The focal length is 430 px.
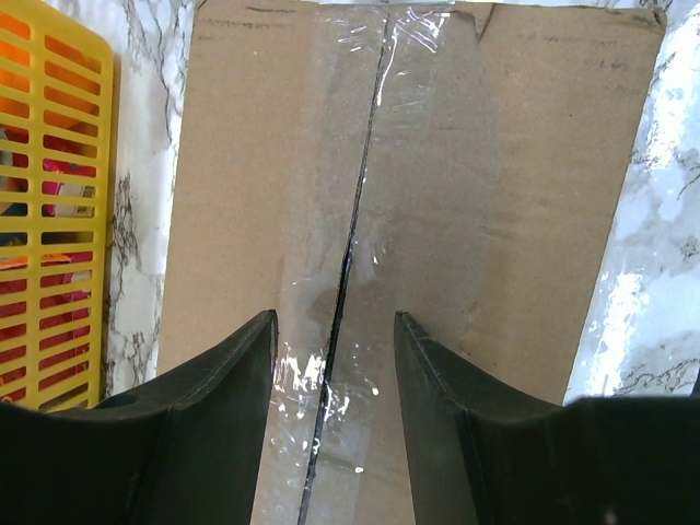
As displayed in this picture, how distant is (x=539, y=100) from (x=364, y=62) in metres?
0.058

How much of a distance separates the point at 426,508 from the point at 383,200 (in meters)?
0.094

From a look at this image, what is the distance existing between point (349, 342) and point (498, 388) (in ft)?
0.271

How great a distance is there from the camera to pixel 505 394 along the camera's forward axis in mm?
78

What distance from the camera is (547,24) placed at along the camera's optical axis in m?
0.124

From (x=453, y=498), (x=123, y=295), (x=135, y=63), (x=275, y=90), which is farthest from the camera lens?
(x=123, y=295)

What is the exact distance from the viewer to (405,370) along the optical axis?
0.390 feet

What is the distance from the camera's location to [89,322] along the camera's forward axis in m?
0.320

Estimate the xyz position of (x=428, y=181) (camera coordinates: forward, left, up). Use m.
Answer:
(0.141, -0.025, 0.029)

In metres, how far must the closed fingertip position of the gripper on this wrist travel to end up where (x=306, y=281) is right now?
0.021

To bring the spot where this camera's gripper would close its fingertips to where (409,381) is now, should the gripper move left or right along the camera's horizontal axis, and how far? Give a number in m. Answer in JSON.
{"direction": "right", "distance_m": 0.021}

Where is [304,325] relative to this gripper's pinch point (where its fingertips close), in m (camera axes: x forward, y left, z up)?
(0.015, 0.012, -0.003)

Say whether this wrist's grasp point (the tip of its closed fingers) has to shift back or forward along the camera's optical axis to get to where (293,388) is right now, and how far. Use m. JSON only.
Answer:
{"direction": "forward", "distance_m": 0.020}

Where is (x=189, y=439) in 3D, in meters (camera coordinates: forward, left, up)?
(0.070, 0.027, -0.028)

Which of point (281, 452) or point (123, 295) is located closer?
point (281, 452)

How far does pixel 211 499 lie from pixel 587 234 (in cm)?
12.0

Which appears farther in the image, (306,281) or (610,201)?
(306,281)

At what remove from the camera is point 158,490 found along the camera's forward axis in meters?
0.062

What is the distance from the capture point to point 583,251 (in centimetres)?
12.8

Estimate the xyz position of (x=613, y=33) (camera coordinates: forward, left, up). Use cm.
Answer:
(11.9, -7.3, 6.6)

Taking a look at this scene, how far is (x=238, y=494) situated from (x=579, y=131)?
0.134m

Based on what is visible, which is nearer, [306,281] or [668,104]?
[306,281]

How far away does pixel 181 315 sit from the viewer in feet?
0.602

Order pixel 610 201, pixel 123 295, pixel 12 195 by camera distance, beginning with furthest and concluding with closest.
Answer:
pixel 123 295
pixel 12 195
pixel 610 201

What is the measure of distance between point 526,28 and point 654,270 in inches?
5.84

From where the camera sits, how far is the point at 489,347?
0.463ft

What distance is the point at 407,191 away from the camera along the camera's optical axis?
14.4 centimetres
